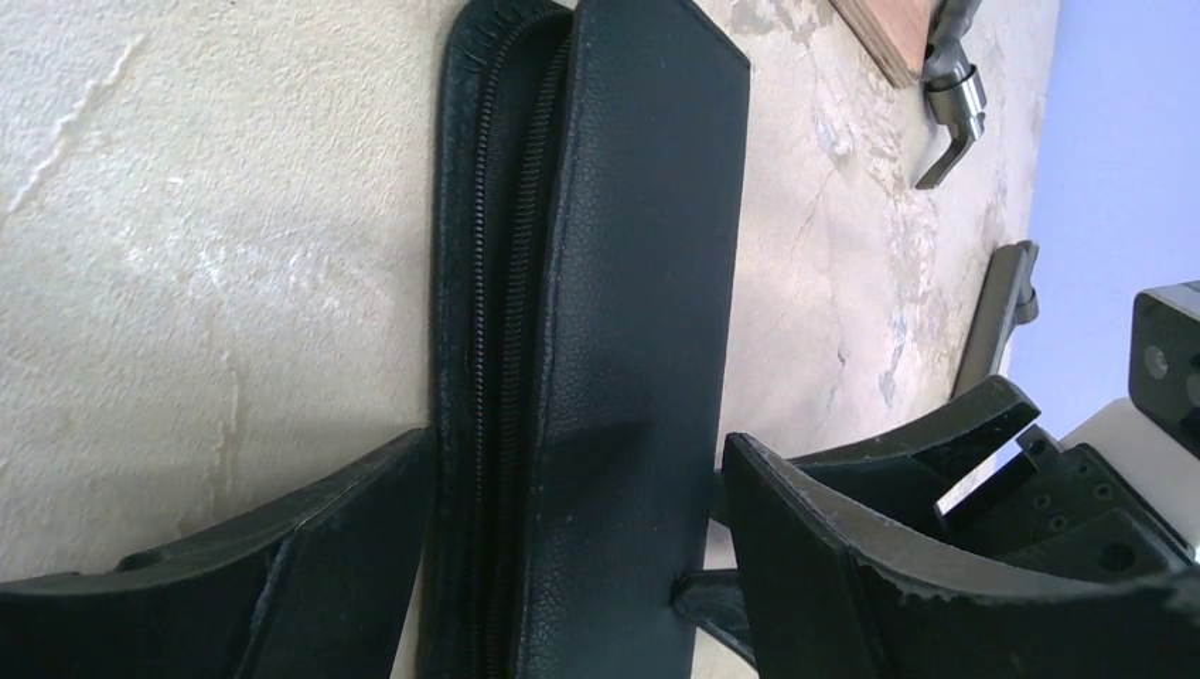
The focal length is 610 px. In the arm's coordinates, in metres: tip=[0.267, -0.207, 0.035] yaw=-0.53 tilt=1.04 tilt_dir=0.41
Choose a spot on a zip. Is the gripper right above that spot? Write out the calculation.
Zip: pixel (497, 367)
Where the gripper would land: (573, 443)
Offset right in the image ≈ -0.008 m
Offset up in the image ≈ 0.018 m
Image right, in the arm's axes = (cos(yaw), sin(yaw)) = (cos(-0.53), sin(-0.53)) = (0.863, -0.506)
Image up, in the arm's axes = (-sin(yaw), cos(yaw)) = (0.506, 0.863)
Move = offset right × image right + offset up × image up = -0.008 × (0.863, -0.506) + 0.018 × (0.506, 0.863) = (0.002, 0.020) m
Target = tip + move = (0.267, -0.207) + (0.002, 0.020) = (0.269, -0.187) m
Length of the move = √(0.002² + 0.020²) = 0.02010 m
Lined up (within 0.02 m)? 0.02010 ≥ 0.02, so no
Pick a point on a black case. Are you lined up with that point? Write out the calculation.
Black case: pixel (597, 95)
Where the gripper would land: (573, 443)
Offset right in the image ≈ 0.008 m
Offset up in the image ≈ 0.086 m
Image right, in the arm's axes = (cos(yaw), sin(yaw)) = (cos(-0.53), sin(-0.53)) = (0.863, -0.506)
Image up, in the arm's axes = (-sin(yaw), cos(yaw)) = (0.506, 0.863)
Move = offset right × image right + offset up × image up = 0.008 × (0.863, -0.506) + 0.086 × (0.506, 0.863) = (0.050, 0.070) m
Target = tip + move = (0.267, -0.207) + (0.050, 0.070) = (0.317, -0.137) m
Length of the move = √(0.050² + 0.070²) = 0.086 m
Lined up (within 0.02 m)? 0.086 ≥ 0.02, so no
